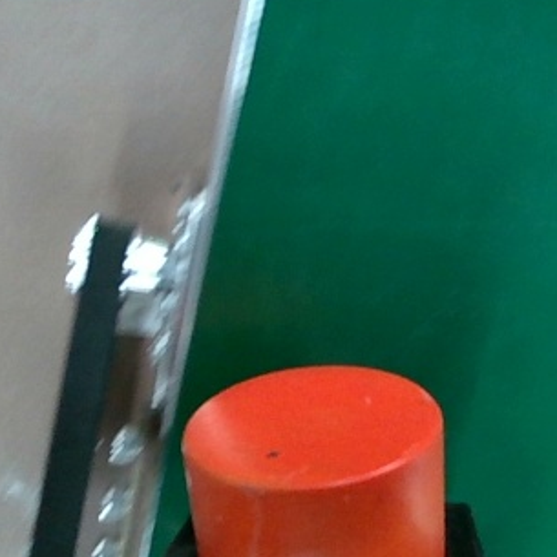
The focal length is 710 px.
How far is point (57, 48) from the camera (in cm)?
19.7
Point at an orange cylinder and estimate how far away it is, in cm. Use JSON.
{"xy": [313, 464], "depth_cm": 11.3}
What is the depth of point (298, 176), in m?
0.152
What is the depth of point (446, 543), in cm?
13.8
